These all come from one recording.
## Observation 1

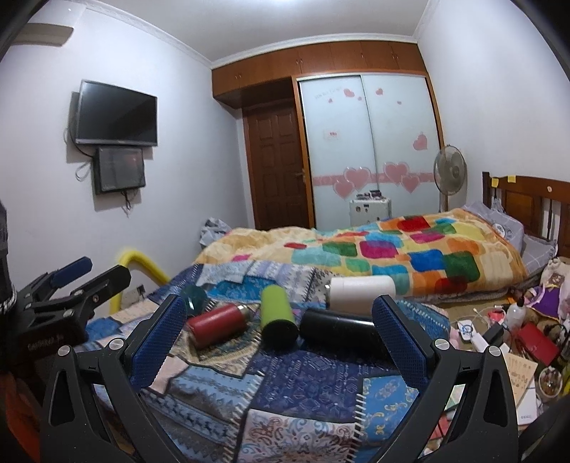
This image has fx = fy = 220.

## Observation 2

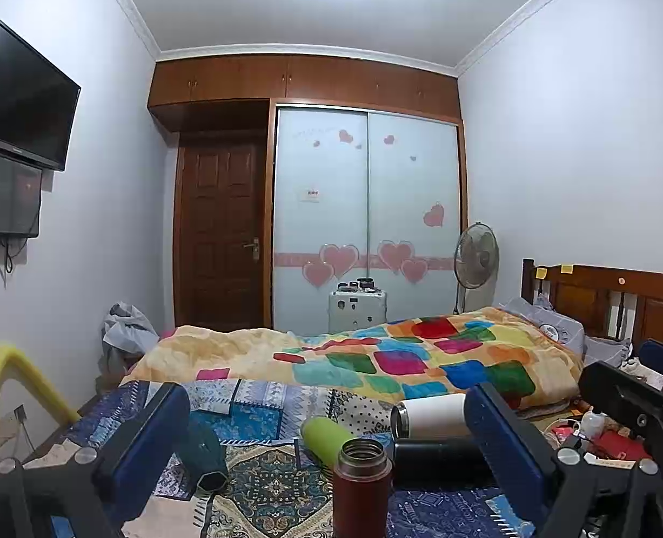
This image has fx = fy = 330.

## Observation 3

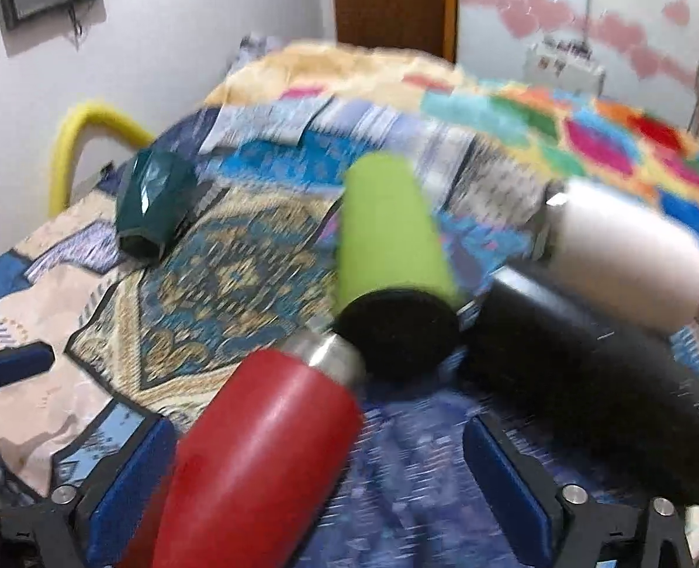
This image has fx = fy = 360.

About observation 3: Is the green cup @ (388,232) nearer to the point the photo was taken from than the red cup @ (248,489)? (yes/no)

no

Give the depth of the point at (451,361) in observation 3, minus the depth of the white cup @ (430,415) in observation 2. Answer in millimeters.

-277mm

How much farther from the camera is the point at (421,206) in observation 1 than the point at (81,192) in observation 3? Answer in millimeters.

933mm

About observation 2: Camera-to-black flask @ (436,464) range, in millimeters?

377mm

